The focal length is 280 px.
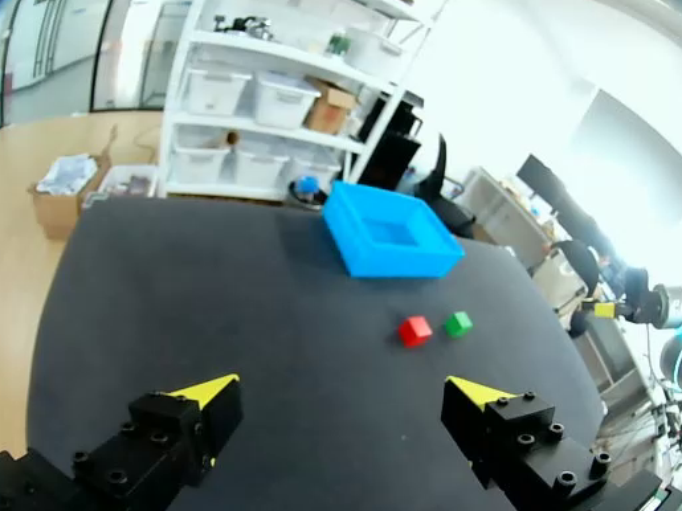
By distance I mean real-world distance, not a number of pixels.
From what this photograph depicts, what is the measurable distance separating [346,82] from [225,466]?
6.642 ft

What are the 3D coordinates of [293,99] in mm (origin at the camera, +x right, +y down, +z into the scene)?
(-226, -749, 1178)

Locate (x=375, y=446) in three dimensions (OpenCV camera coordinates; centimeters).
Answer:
(3.6, 19.8, 24.0)

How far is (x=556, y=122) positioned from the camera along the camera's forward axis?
238.8 centimetres

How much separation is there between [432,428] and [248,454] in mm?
219

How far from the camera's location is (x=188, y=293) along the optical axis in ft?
0.919

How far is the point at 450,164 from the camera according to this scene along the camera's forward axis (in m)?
2.527

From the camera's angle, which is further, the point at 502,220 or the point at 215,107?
the point at 502,220

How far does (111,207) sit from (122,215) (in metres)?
0.031

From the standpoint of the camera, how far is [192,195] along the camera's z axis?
1.421m

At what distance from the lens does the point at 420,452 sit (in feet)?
0.826

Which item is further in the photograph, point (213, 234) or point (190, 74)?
point (190, 74)

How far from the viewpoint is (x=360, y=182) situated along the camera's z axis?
6.298 ft

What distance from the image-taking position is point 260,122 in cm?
121.5

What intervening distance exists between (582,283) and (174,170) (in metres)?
2.711

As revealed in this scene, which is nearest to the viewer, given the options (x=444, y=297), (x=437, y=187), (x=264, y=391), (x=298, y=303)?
(x=264, y=391)

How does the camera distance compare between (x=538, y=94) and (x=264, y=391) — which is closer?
(x=264, y=391)

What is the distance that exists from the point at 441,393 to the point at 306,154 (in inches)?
61.86

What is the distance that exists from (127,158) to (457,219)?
2.421 meters

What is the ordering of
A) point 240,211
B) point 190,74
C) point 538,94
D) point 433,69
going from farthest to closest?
1. point 538,94
2. point 433,69
3. point 190,74
4. point 240,211

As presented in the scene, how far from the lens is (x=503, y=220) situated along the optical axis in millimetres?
2926

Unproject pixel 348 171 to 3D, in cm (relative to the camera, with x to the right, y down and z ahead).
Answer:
(5.1, -54.6, 175.5)

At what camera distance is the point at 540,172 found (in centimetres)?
253.2
